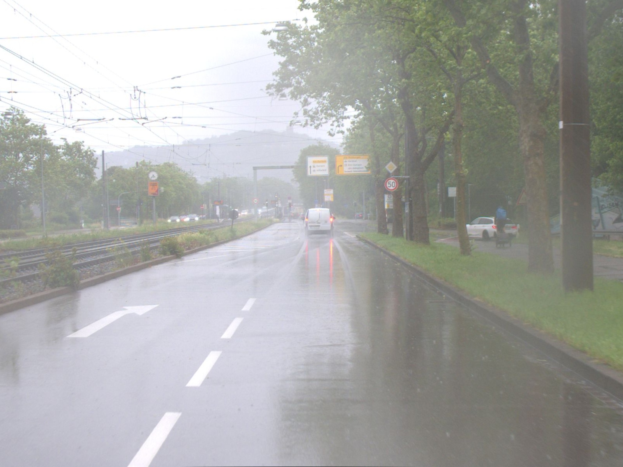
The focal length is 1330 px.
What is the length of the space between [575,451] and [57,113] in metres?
11.9

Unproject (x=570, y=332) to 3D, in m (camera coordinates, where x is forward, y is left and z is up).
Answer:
(14.37, -2.78, -1.06)

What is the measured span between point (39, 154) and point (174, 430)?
33.8 ft

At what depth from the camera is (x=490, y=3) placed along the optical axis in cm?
2656

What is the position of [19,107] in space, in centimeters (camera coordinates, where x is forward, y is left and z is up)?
(1874, 411, 176)

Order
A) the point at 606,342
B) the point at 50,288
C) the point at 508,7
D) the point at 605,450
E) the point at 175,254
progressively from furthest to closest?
the point at 175,254 > the point at 508,7 > the point at 50,288 > the point at 606,342 > the point at 605,450

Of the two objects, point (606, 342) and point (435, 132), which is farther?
point (435, 132)

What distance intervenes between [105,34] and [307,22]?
45.4 m

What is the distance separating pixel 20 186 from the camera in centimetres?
1867

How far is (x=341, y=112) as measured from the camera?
238 ft

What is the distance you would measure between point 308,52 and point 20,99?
44.9 metres

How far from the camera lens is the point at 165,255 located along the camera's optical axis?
3953 centimetres

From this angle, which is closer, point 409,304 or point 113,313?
point 113,313

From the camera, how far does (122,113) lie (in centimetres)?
1906

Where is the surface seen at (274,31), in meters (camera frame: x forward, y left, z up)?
(63.87, 1.76, 9.64)

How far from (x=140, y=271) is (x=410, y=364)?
29569 mm

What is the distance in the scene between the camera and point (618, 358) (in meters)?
12.0

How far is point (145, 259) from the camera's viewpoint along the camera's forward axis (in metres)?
34.6

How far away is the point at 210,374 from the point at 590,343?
3.80 metres

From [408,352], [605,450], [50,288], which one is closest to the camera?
[605,450]

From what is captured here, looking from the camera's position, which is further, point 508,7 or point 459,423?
point 508,7

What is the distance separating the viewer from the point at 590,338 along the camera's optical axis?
44.0ft

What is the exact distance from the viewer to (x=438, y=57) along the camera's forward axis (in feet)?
155
